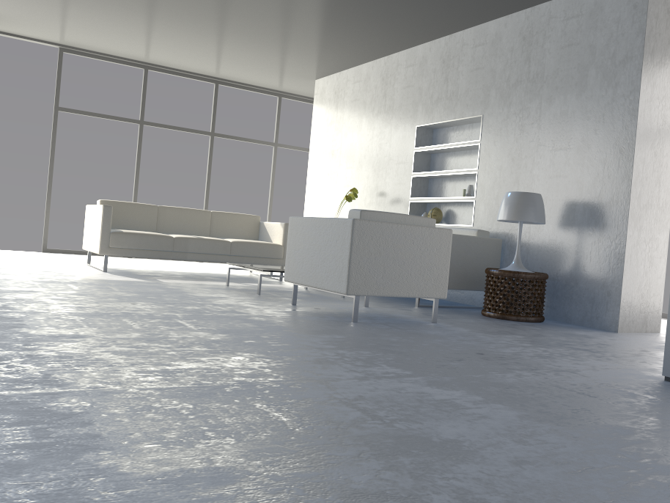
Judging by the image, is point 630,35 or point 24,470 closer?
point 24,470

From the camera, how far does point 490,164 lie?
221 inches

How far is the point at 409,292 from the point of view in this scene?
392cm

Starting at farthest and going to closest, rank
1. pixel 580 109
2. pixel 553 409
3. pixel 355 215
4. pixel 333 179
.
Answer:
pixel 333 179, pixel 580 109, pixel 355 215, pixel 553 409

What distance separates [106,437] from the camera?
4.54ft

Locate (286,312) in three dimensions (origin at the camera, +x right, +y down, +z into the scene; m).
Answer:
(-0.29, 0.37, 3.92)

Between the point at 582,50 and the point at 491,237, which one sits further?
the point at 491,237

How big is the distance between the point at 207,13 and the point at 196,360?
474cm

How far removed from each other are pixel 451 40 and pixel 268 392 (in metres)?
5.05

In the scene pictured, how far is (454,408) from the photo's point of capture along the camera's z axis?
1.93 m

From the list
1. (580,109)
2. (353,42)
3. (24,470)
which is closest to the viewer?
(24,470)

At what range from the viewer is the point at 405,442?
5.07 feet

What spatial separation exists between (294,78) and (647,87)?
485 centimetres

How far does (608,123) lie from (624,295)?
4.01ft

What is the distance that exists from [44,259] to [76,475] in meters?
6.07

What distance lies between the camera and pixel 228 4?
19.2ft

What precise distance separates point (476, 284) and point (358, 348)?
265 cm

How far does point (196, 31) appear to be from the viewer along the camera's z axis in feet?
22.0

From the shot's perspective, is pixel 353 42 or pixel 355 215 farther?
pixel 353 42

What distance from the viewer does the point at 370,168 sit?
7.18m

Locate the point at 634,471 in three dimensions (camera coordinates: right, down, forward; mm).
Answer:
(677, 498, 1488)

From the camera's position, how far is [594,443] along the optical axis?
1693 mm

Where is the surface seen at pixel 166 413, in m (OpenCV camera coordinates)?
(-0.41, 0.40, 1.60)
